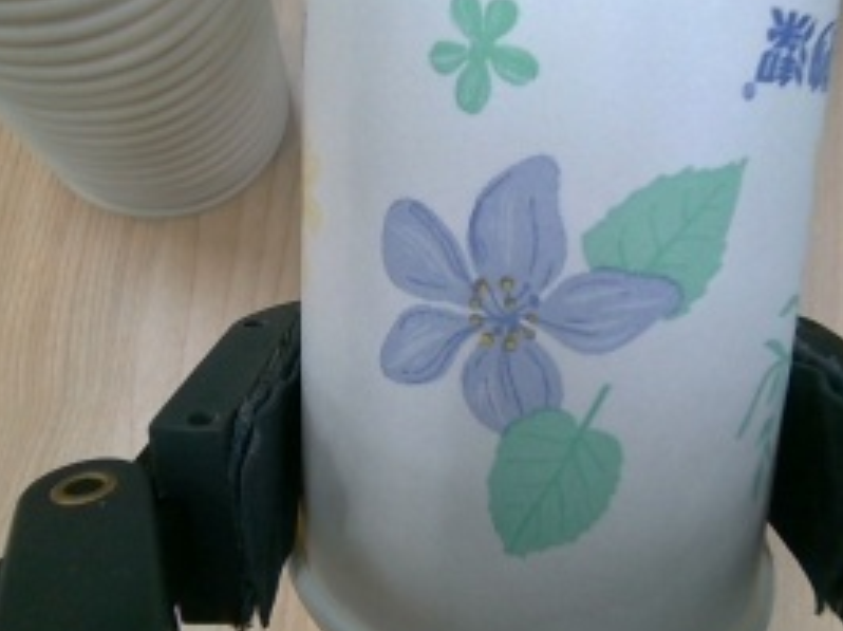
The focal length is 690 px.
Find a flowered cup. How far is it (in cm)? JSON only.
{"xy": [565, 109], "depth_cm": 4.9}
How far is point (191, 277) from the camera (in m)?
0.191
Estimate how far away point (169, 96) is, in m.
0.143
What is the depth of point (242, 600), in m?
0.063
